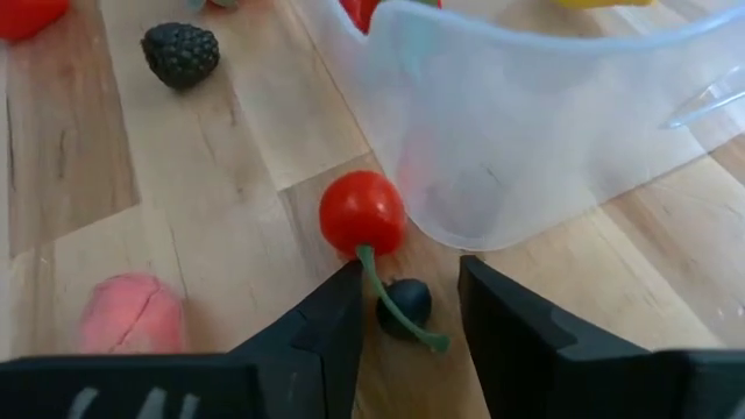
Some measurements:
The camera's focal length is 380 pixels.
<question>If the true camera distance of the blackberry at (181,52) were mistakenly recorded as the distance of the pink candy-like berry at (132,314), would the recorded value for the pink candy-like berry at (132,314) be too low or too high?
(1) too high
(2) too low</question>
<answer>(1) too high</answer>
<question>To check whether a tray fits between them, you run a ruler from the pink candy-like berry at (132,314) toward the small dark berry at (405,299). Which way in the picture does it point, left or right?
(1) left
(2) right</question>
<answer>(2) right</answer>
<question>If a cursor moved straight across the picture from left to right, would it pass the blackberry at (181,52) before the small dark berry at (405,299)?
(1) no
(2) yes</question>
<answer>(2) yes</answer>
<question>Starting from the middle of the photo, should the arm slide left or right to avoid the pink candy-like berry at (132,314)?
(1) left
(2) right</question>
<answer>(2) right</answer>
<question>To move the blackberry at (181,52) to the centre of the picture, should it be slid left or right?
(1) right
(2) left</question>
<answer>(1) right</answer>
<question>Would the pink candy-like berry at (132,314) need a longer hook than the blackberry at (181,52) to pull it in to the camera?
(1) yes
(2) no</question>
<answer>(2) no</answer>
